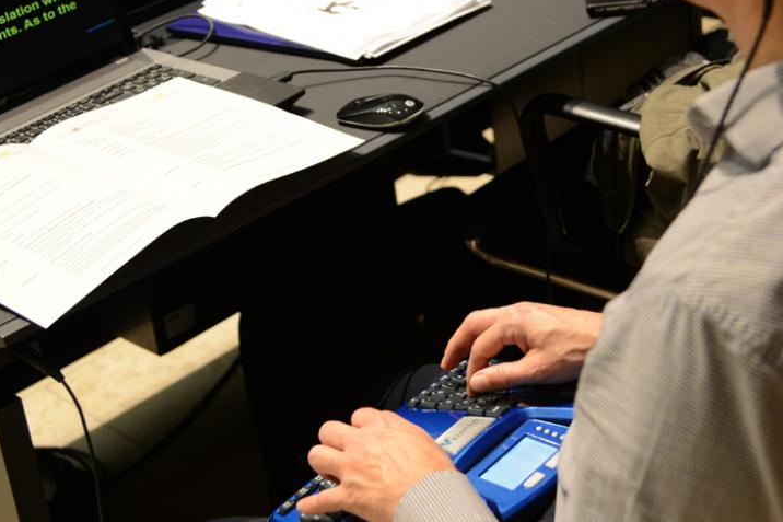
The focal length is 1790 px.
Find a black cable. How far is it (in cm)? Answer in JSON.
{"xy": [408, 68], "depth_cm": 160.0}
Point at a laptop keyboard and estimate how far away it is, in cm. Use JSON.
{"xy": [65, 114], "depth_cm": 157.1}
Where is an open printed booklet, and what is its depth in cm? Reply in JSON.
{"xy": [97, 193], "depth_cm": 141.0}
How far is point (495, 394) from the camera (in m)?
1.317
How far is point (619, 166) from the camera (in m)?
1.628
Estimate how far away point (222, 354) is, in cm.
215.1
